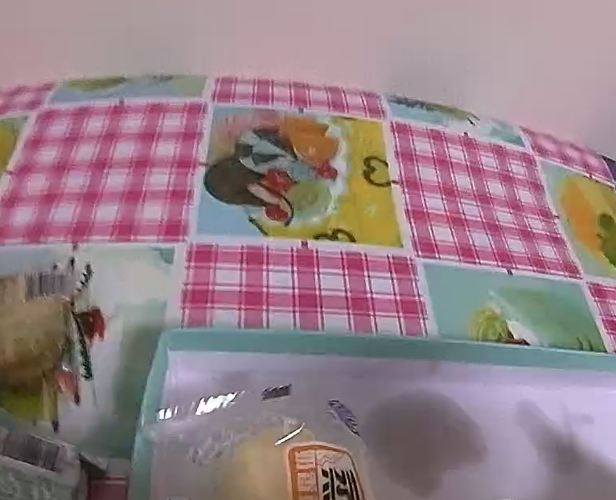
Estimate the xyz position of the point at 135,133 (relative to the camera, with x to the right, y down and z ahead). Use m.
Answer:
(-0.110, -0.080, 0.302)

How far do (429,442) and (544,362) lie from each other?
0.229 ft

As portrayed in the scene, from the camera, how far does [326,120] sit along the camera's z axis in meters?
0.33

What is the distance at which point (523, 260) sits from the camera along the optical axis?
29.0 cm

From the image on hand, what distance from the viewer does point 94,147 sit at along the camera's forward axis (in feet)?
0.96

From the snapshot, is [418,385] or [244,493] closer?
[244,493]

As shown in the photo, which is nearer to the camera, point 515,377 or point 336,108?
point 515,377

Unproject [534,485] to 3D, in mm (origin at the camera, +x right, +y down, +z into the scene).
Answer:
(102, 100, 184)

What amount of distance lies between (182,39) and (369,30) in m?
0.13

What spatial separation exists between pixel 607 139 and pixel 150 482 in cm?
46.8

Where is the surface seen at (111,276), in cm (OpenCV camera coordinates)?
(-9.8, 0.9, 23.4)

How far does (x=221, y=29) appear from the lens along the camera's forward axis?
1.096 feet

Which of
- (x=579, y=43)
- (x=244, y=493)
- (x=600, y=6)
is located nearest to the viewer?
(x=244, y=493)

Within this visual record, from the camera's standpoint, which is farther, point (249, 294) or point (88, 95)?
point (88, 95)

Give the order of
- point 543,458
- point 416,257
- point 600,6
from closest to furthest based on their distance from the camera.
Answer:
point 543,458
point 416,257
point 600,6

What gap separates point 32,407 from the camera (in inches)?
7.17

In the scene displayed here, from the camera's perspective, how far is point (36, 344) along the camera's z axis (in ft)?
0.59

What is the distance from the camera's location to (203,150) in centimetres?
29.9

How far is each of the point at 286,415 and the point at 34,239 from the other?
0.18 m

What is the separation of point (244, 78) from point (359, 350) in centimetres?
24.6

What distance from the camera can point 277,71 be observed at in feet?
1.19

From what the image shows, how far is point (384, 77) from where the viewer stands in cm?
37.0

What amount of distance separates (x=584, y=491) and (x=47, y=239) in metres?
0.30
